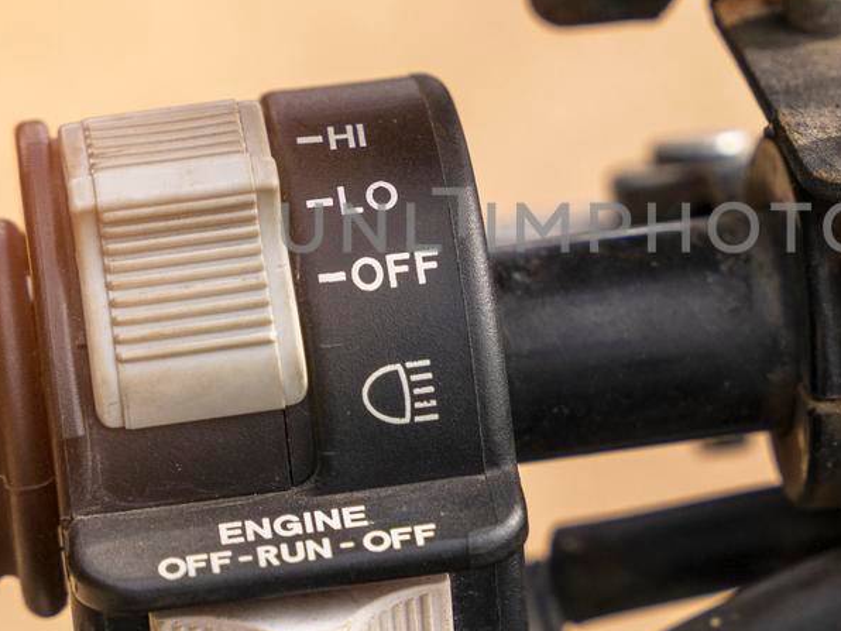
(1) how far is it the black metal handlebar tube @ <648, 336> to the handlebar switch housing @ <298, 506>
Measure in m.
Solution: 0.043
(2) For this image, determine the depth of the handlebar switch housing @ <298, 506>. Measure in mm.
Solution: 333
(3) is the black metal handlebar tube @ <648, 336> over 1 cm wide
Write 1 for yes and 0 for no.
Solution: 1
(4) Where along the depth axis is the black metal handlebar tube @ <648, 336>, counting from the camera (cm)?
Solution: 35.5
